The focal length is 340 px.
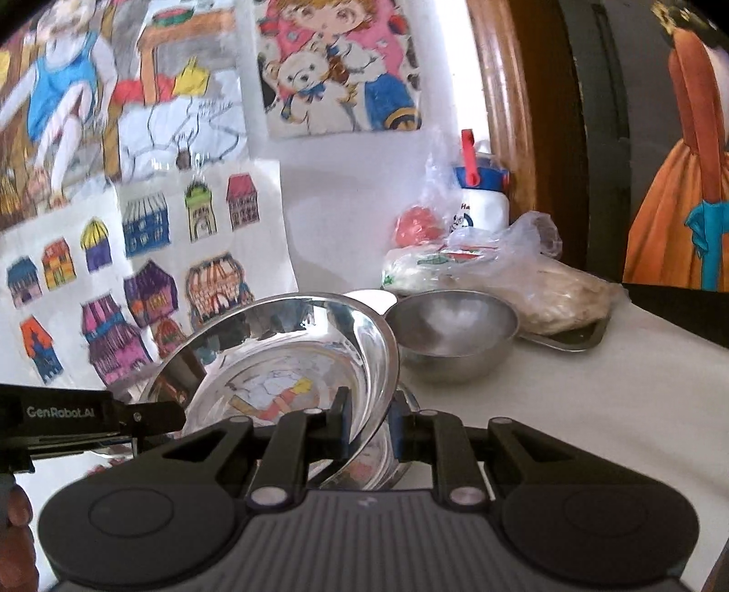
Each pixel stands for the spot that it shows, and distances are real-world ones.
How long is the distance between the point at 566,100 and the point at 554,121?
9.8 centimetres

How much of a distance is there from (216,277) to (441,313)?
0.846 ft

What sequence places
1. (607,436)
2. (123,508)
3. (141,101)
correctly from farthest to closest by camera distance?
(141,101), (607,436), (123,508)

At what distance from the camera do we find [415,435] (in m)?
0.095

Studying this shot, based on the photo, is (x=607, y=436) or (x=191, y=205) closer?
(x=607, y=436)

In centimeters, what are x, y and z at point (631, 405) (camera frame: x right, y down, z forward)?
(22.3, 7.6, 21.5)

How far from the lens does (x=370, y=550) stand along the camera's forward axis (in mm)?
43

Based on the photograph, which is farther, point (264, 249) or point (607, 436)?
point (264, 249)

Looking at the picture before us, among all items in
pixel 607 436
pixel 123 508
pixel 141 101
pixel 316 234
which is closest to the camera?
pixel 123 508

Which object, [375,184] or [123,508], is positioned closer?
[123,508]

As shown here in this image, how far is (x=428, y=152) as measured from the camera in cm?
49.6

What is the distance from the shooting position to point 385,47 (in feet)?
1.280

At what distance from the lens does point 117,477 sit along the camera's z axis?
0.164 ft

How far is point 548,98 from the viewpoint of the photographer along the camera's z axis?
0.428m

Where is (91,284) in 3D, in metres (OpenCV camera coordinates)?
(-0.304, -0.035, 0.278)

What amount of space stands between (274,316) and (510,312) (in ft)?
0.676

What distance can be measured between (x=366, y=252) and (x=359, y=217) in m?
0.052

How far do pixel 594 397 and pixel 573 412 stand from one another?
29 mm

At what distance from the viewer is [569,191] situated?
52.9 cm

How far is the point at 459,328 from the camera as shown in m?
0.322

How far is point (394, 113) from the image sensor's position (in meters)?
0.438

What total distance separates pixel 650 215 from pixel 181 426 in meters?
0.853

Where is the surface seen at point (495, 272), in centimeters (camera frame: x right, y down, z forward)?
(14.2, -5.0, 35.9)
